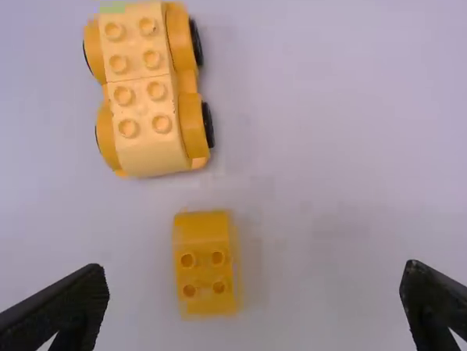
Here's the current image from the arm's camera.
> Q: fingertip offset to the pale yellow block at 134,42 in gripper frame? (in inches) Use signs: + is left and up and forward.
[2.3, 2.5, 3.6]
